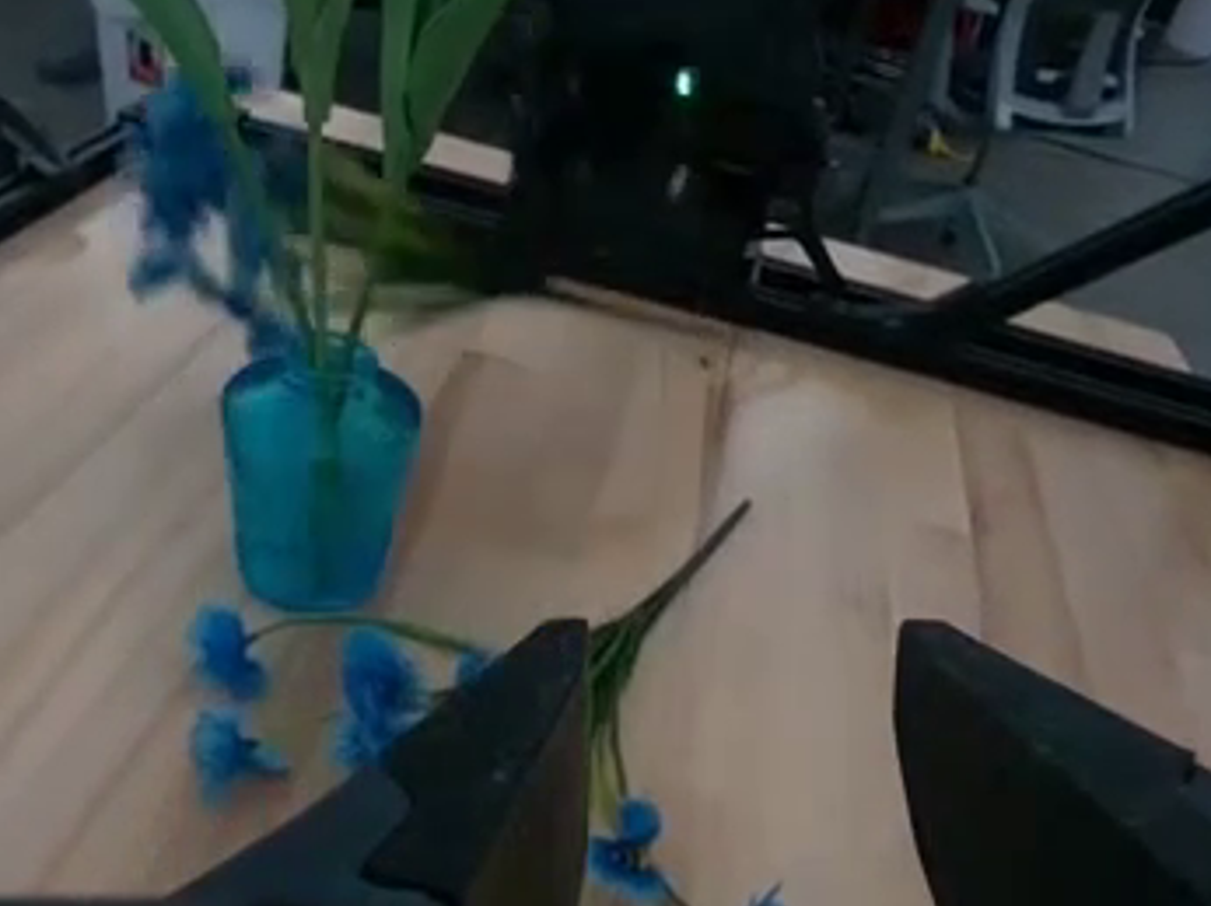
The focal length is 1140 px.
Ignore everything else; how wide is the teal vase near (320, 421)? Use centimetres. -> approximately 6.2 centimetres
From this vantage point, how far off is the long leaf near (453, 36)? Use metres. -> approximately 0.295 metres
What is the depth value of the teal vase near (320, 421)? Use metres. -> approximately 0.393 metres
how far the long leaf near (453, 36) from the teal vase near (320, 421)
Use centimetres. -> approximately 15.0 centimetres
